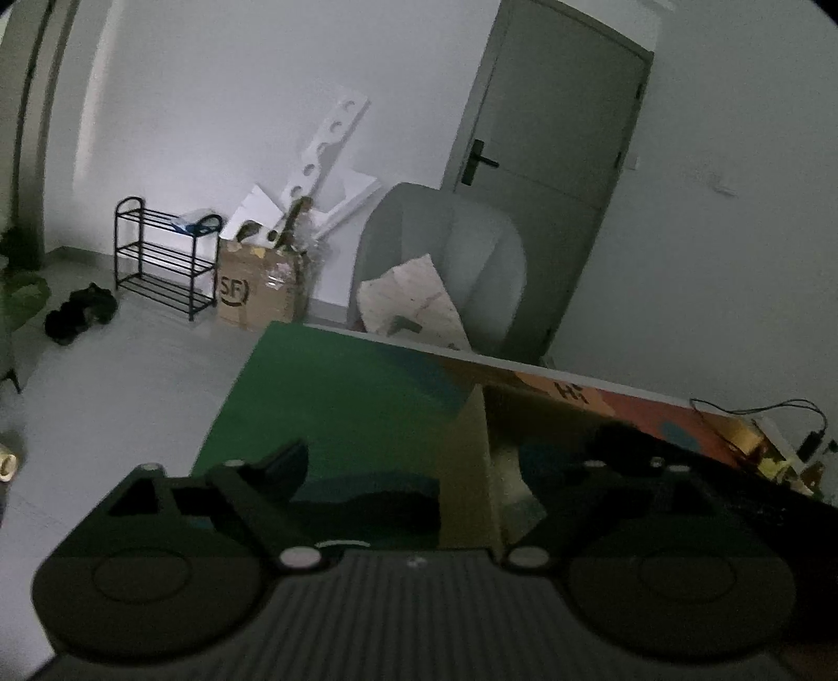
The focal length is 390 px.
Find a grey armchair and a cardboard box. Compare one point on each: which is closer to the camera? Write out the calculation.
Grey armchair: at (472, 242), depth ≈ 105.8 cm
Cardboard box: at (260, 282), depth ≈ 159.7 cm
Depths: 105.8 < 159.7
Closer: grey armchair
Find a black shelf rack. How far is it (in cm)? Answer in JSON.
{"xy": [182, 296], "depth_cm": 180.2}
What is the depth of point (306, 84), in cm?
145.1
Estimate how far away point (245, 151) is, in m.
1.576
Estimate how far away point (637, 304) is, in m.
1.462
